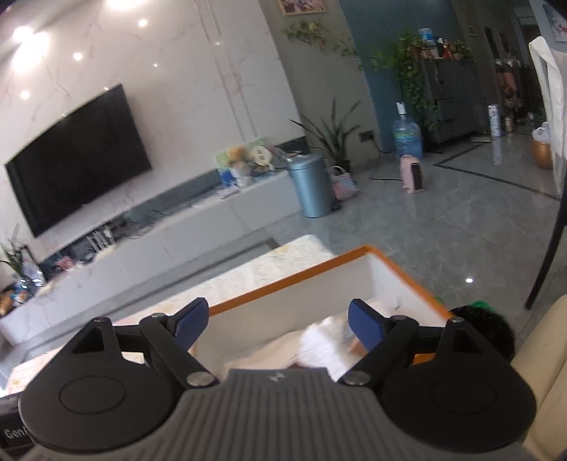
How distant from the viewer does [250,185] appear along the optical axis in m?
1.828

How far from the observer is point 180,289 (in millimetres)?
1510

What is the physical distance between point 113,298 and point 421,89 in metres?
3.134

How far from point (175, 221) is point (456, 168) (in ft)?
7.175

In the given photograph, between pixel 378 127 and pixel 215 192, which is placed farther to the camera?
pixel 378 127

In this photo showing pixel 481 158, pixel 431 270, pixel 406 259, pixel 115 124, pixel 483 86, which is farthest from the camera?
pixel 483 86

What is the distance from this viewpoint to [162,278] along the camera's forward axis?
1.695 meters

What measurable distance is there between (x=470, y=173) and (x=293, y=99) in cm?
150.6

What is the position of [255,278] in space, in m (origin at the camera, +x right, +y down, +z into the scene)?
(-0.064, 0.096, 0.620)

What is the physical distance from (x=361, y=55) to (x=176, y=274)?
2344mm

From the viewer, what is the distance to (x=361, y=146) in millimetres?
2221

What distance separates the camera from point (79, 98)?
1.289 metres

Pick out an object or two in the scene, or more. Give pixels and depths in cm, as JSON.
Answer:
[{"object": "glossy marble wall", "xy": [177, 71], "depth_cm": 150.7}, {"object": "dark television", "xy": [78, 156], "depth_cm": 137.9}, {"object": "polished floor", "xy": [469, 279], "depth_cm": 86.4}]

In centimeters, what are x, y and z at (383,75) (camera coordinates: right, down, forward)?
(93.6, -150.0, 198.0)

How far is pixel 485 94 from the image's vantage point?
2105 millimetres

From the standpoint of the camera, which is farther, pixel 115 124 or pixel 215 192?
pixel 215 192

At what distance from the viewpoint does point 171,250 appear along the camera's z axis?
1.719 metres

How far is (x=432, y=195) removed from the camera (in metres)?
1.523
